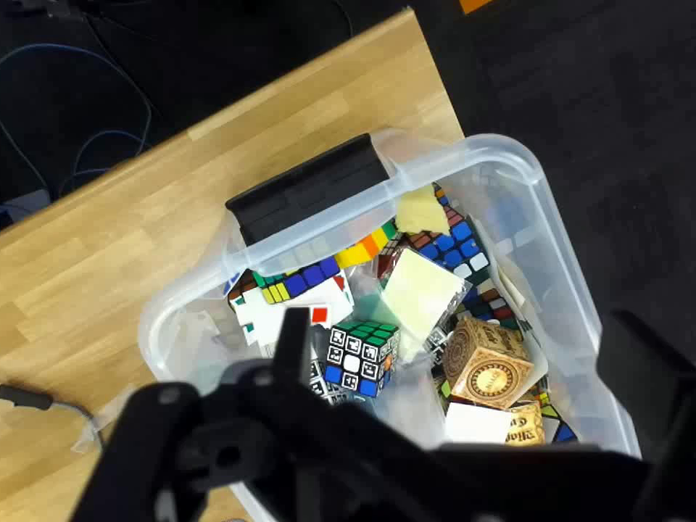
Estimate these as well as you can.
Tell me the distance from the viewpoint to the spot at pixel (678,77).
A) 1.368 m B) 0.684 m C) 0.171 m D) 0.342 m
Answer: A
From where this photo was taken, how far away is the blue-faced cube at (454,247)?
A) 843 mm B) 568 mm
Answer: B
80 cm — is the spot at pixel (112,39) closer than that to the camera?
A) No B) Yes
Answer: A
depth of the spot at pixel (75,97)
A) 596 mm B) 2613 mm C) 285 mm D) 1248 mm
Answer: D
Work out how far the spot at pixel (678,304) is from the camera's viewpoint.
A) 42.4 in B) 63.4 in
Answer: B
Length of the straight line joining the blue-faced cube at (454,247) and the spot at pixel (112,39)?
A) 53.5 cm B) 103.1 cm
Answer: B
